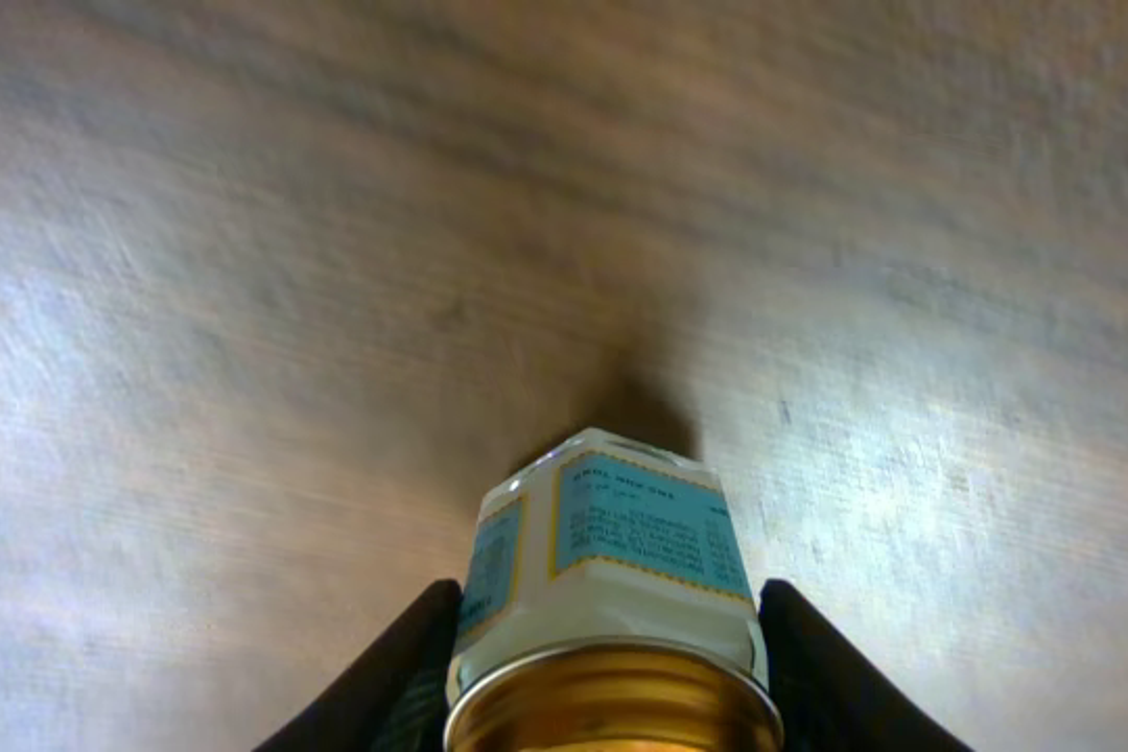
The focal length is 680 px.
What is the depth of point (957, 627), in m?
0.15
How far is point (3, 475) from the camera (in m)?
0.10
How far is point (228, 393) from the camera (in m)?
0.10
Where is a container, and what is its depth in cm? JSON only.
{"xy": [611, 654], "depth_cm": 7.1}
